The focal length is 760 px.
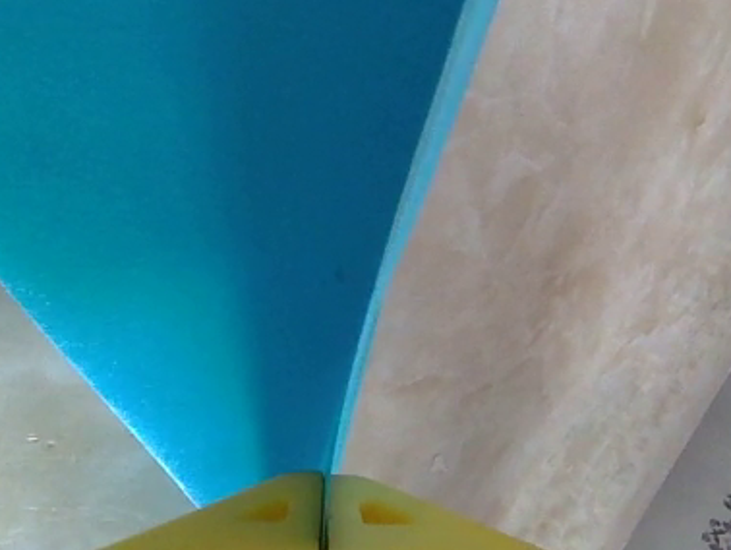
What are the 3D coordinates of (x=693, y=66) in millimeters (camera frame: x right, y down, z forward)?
(107, -68, 250)

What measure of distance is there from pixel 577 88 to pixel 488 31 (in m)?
0.052

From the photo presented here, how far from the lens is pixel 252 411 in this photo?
0.094 meters

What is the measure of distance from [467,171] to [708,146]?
6.71 inches

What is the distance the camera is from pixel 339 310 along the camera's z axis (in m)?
0.087

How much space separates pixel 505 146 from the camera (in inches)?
7.24

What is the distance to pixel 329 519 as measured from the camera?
0.078m

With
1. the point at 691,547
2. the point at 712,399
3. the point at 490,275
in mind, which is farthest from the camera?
the point at 691,547

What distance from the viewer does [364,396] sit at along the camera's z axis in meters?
0.191

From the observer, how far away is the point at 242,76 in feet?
0.271

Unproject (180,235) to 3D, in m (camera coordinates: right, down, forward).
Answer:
(-0.022, -0.005, 0.089)

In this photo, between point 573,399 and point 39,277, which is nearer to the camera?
point 39,277

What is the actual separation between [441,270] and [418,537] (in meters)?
0.118

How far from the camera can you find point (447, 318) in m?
0.204

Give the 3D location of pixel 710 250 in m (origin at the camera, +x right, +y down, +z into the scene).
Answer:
(0.170, -0.012, 0.384)

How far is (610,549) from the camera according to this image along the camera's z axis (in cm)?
58.5

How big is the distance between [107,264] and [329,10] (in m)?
0.041

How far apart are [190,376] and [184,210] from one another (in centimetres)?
2.2

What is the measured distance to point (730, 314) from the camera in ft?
1.644

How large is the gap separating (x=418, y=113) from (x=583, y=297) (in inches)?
8.25

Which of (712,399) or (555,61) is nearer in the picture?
(555,61)

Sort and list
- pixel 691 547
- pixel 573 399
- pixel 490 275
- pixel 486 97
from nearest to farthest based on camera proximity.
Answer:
pixel 486 97 < pixel 490 275 < pixel 573 399 < pixel 691 547

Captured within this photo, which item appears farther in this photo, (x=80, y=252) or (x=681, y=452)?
(x=681, y=452)
